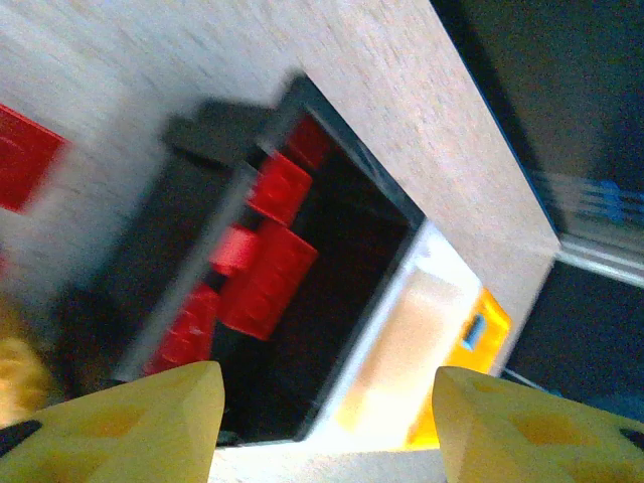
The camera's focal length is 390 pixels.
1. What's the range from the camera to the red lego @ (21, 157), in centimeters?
13.6 centimeters.
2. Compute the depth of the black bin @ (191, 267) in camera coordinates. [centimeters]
13.1 centimeters.
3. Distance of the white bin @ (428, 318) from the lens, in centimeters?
32.0 centimeters.
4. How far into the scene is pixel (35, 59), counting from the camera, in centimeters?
14.7 centimeters.
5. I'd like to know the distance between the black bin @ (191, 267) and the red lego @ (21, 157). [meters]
0.073 meters.
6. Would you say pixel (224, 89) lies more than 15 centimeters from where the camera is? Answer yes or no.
Yes.
